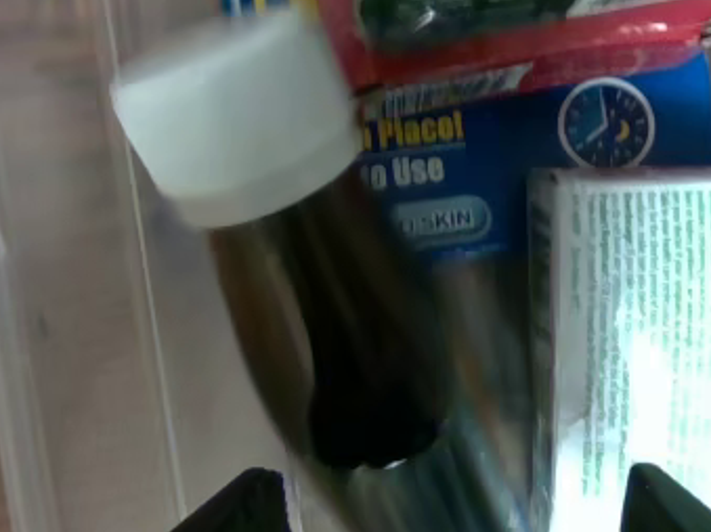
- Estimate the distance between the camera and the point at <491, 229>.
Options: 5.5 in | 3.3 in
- 5.5 in
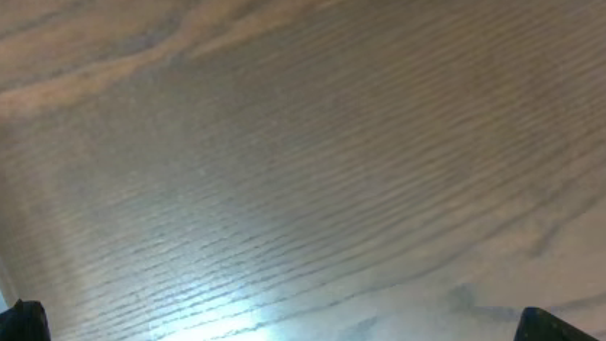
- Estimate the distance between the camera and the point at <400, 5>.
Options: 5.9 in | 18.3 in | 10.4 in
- 10.4 in
